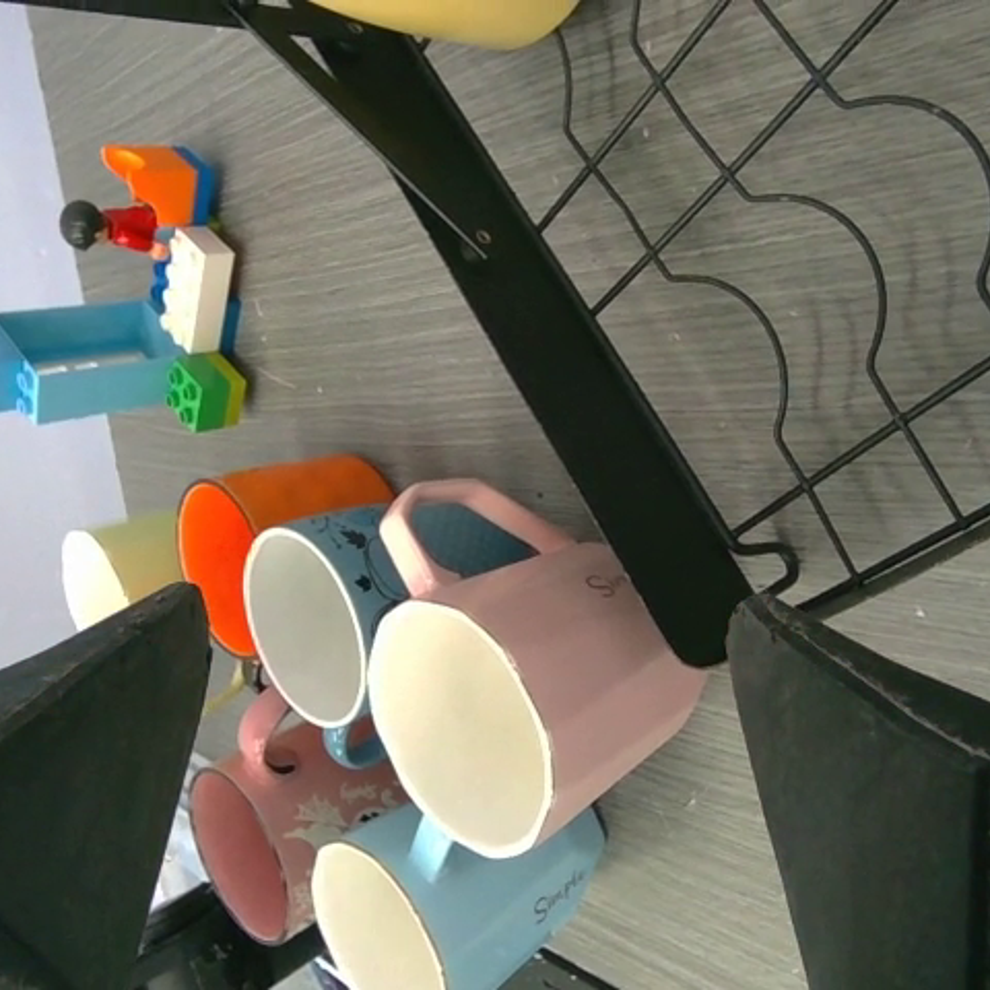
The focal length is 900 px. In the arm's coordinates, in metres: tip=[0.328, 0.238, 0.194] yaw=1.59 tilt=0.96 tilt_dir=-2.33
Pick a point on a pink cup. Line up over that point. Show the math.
Pink cup: pixel (535, 689)
Spot straight below the gripper: (889, 462)
Gap right in the image ≈ -0.051 m
Gap up in the image ≈ -0.058 m
Image right, in the arm's axes = (cos(yaw), sin(yaw)) = (cos(1.59), sin(1.59)) = (-0.019, 1.000)
Image up, in the arm's axes = (-sin(yaw), cos(yaw)) = (-1.000, -0.019)
Move = gap right × image right + gap up × image up = -0.051 × (-0.019, 1.000) + (-0.058) × (-1.000, -0.019) = (0.059, -0.050) m
New position = tip + move = (0.328, 0.238) + (0.059, -0.050) = (0.387, 0.188) m
Distance to move = √(0.059² + (-0.050)²) = 0.077 m
Already lined up (within 0.02 m)? 0.077 ≥ 0.02, so no
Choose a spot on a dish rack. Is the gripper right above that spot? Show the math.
Dish rack: pixel (691, 545)
Spot straight below the gripper: (889, 462)
Gap right in the image ≈ -0.045 m
Gap up in the image ≈ -0.028 m
Image right, in the arm's axes = (cos(yaw), sin(yaw)) = (cos(1.59), sin(1.59)) = (-0.019, 1.000)
Image up, in the arm's axes = (-sin(yaw), cos(yaw)) = (-1.000, -0.019)
Move = gap right × image right + gap up × image up = -0.045 × (-0.019, 1.000) + (-0.028) × (-1.000, -0.019) = (0.029, -0.044) m
New position = tip + move = (0.328, 0.238) + (0.029, -0.044) = (0.357, 0.194) m
Distance to move = √(0.029² + (-0.044)²) = 0.053 m
Lined up (within 0.02 m)? 0.053 ≥ 0.02, so no
